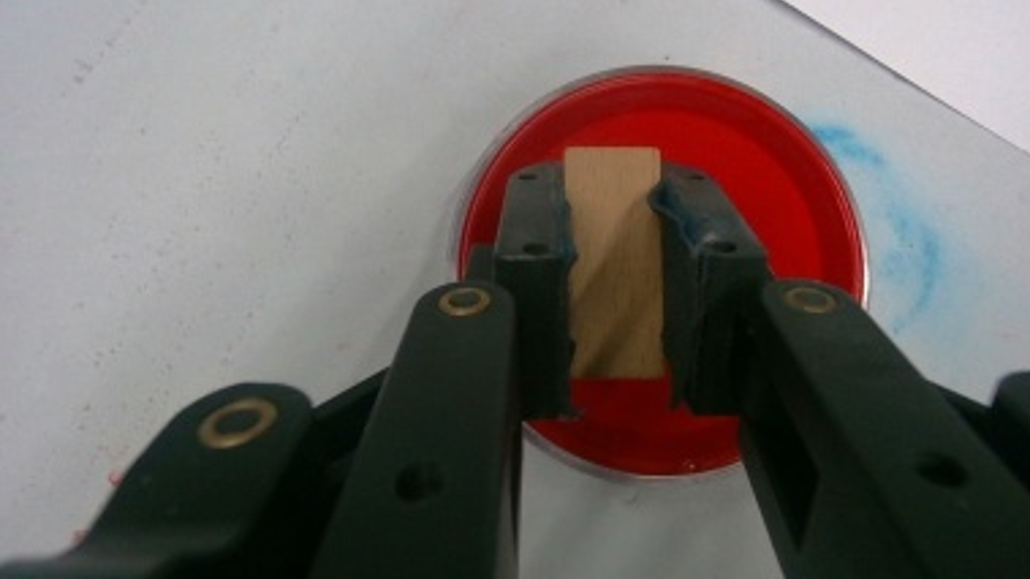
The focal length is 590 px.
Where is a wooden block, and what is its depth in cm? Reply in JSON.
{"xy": [610, 175], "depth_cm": 9.9}
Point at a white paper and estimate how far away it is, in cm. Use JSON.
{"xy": [1001, 14], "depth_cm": 13.0}
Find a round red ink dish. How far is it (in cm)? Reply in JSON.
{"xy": [675, 110], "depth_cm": 11.5}
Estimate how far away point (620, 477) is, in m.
0.12
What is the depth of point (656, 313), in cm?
9.9
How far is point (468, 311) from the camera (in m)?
0.07
